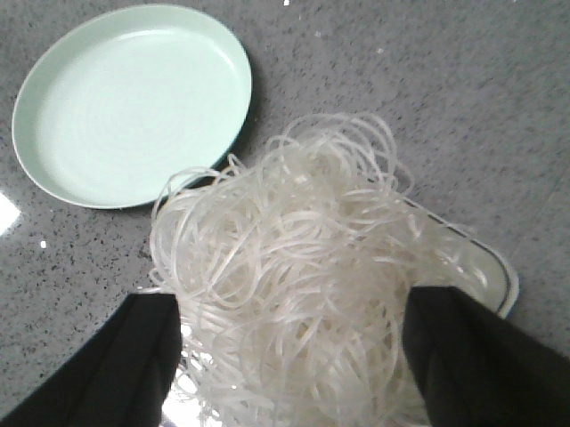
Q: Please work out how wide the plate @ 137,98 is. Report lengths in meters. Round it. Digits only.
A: 0.18
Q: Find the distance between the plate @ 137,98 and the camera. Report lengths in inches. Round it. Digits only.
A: 14
